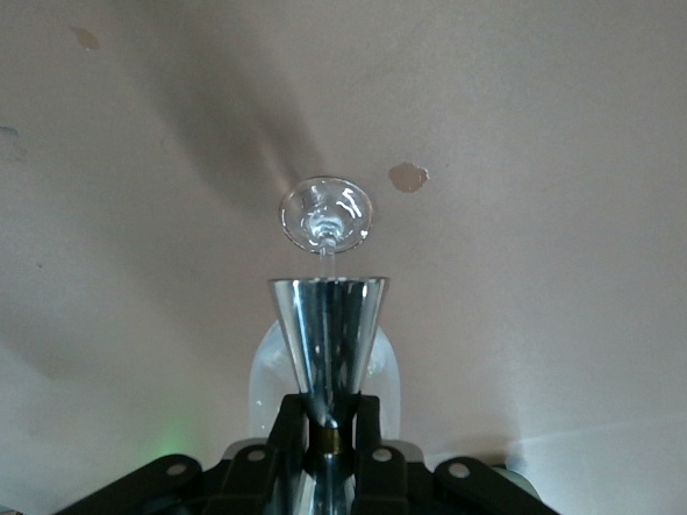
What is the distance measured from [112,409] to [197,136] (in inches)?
15.01

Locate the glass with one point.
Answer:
(327, 213)

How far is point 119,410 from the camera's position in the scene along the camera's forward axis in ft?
1.709

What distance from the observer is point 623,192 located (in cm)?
32.9

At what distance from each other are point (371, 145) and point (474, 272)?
15.2 cm

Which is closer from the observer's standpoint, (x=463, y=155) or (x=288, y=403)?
(x=288, y=403)

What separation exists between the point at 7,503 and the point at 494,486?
871mm

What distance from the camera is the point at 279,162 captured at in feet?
1.010

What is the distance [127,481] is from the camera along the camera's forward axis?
10.6cm

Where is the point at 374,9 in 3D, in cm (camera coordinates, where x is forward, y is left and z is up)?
(24.6, -1.7, 13.4)

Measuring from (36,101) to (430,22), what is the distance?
0.237 metres

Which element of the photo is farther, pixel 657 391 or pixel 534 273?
pixel 657 391

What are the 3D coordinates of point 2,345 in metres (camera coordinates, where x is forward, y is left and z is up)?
(0.435, 0.325, -0.085)

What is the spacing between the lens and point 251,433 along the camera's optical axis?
0.247m

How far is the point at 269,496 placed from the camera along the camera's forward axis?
0.101 metres

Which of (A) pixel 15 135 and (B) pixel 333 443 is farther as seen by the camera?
(A) pixel 15 135

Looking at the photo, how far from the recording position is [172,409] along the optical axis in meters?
0.523

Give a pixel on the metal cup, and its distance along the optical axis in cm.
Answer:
[329, 327], 13.5 cm

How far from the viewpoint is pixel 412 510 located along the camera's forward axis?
0.103m
